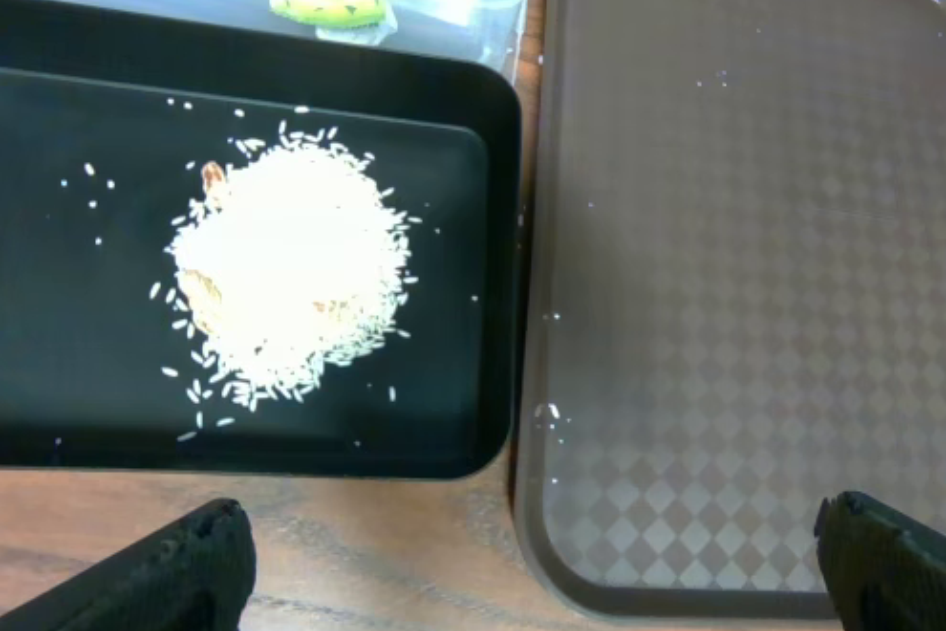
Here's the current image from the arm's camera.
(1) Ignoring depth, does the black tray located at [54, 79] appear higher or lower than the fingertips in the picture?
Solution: higher
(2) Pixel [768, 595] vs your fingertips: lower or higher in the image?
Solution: lower
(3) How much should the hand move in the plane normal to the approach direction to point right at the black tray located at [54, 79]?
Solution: left by 22.1 cm, up by 4.3 cm
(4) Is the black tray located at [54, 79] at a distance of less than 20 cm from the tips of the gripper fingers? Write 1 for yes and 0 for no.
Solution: 0
